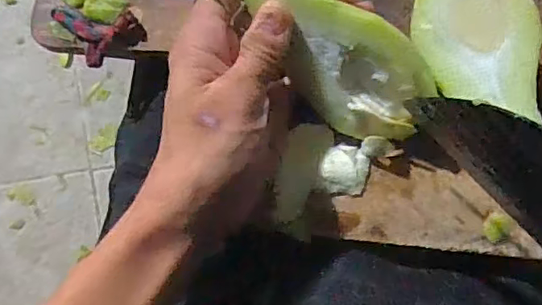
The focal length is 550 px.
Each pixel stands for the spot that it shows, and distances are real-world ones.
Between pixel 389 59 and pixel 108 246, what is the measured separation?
165mm

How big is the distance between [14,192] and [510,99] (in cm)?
73.7

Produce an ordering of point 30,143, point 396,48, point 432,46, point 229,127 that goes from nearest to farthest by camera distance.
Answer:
point 229,127 → point 396,48 → point 432,46 → point 30,143

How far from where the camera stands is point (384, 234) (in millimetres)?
312

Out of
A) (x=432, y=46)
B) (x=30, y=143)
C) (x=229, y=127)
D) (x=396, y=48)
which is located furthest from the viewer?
(x=30, y=143)

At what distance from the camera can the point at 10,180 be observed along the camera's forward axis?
0.840 meters

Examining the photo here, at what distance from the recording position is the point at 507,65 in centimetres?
29.4

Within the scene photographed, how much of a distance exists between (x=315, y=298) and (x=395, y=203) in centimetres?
7.2

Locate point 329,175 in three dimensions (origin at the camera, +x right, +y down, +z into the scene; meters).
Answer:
(0.034, 0.013, 0.310)

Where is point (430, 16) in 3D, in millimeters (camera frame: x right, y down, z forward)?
(91, -78, 306)

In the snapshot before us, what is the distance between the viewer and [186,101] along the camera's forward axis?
0.856 feet

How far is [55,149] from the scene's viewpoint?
2.868 ft

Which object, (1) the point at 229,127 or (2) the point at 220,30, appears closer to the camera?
(1) the point at 229,127

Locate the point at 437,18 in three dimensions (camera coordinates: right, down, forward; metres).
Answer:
(0.095, -0.076, 0.305)

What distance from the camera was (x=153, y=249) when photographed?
0.848 feet

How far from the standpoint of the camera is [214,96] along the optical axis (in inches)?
10.02

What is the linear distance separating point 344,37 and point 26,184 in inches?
26.92

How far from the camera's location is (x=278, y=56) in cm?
27.6

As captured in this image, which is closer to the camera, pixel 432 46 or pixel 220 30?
pixel 220 30

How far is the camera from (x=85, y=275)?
0.256 metres

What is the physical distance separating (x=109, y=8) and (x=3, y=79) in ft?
2.029

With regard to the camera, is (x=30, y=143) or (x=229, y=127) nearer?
(x=229, y=127)

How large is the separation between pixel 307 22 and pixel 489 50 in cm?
10.6
